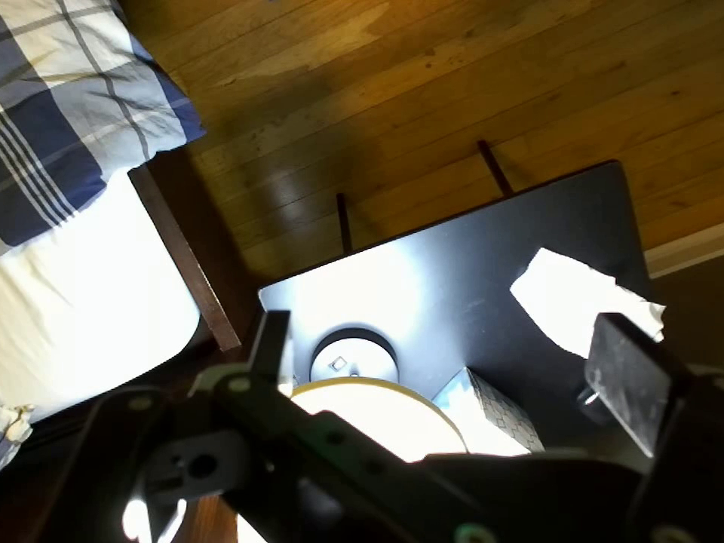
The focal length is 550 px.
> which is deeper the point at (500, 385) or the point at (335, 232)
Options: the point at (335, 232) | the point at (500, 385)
the point at (335, 232)
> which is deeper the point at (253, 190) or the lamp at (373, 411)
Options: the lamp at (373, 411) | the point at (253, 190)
the point at (253, 190)
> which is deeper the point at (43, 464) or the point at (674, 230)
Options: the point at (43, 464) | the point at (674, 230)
the point at (674, 230)
